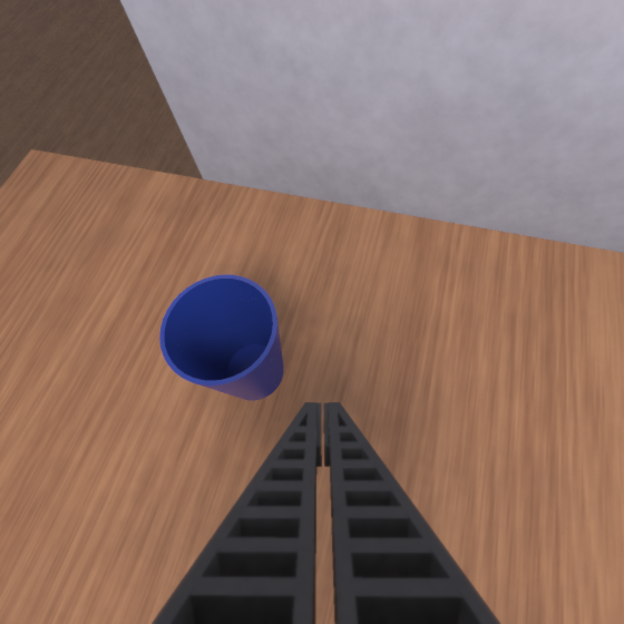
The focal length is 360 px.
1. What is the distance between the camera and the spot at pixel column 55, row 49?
200cm
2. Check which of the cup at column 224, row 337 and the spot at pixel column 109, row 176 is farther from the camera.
the spot at pixel column 109, row 176
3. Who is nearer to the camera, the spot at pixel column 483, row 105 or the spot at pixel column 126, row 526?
the spot at pixel column 126, row 526
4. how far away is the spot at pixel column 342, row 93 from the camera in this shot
62cm
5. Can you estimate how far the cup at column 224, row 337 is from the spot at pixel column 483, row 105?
55cm
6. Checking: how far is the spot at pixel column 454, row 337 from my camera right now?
34cm
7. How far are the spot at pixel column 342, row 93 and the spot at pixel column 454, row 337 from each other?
49cm
